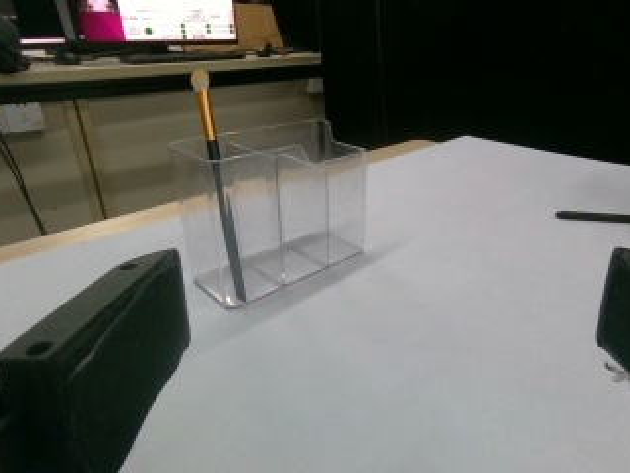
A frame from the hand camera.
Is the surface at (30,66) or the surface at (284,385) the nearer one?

the surface at (284,385)

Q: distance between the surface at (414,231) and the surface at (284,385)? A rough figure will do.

approximately 213 mm

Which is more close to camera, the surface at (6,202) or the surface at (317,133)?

the surface at (317,133)

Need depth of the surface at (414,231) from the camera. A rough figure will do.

approximately 389 mm

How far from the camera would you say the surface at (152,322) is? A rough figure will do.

approximately 78 mm

